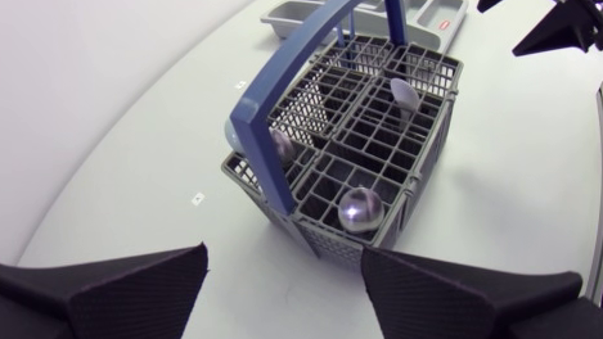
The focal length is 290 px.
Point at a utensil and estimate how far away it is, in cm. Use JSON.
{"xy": [360, 211], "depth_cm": 17.5}
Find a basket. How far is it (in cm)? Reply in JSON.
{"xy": [364, 148], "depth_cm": 21.8}
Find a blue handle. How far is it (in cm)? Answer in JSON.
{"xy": [271, 81], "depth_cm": 14.6}
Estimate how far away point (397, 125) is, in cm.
22.5
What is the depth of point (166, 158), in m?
0.463
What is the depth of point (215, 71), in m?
0.565
